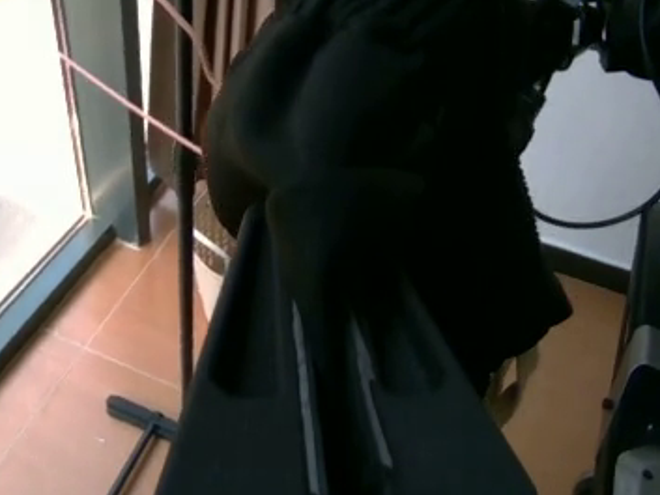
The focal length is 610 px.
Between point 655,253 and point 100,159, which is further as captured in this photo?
point 100,159

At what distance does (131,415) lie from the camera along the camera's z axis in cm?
131.4

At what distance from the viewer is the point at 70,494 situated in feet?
3.898

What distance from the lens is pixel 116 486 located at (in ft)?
3.953

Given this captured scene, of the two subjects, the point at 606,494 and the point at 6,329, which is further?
the point at 6,329

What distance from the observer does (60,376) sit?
1.367 m

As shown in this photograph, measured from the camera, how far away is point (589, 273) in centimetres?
187.2

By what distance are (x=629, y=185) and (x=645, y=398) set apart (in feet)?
3.948

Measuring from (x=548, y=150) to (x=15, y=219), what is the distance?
1355 millimetres

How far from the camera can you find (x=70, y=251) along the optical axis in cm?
156.7

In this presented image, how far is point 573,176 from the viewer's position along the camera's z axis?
167.9 cm

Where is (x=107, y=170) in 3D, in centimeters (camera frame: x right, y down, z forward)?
(-58.8, -20.3, 154.3)

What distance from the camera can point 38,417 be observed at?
50.59 inches

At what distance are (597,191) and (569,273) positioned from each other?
0.291m

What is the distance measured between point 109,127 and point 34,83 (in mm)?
207

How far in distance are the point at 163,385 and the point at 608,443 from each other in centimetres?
105.1

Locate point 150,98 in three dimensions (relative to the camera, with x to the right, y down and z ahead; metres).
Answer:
(-0.439, -0.365, 1.432)

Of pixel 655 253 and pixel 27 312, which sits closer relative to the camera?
pixel 655 253

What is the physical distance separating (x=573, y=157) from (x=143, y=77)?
1.105 metres

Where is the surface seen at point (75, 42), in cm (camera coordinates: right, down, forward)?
(-56.9, -46.1, 129.2)

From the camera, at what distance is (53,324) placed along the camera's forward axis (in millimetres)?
1459
